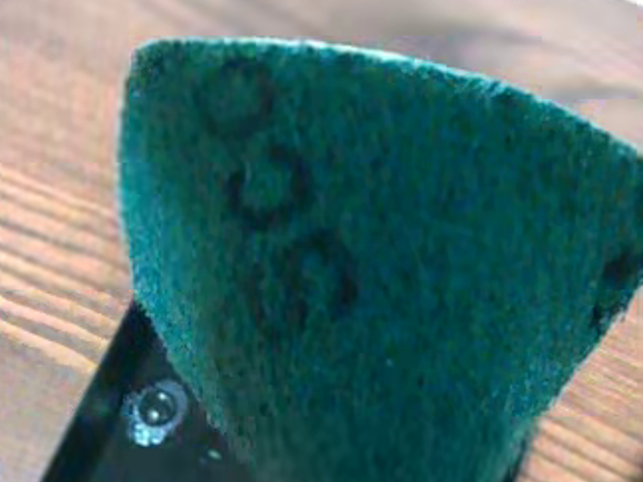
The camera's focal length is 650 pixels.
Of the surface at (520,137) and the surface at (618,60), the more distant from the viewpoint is the surface at (618,60).
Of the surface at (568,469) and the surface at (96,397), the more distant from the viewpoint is the surface at (568,469).
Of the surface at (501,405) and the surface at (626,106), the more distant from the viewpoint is the surface at (626,106).
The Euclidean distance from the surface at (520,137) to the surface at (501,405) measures 27 millimetres.
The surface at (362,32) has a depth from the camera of 382 millimetres.
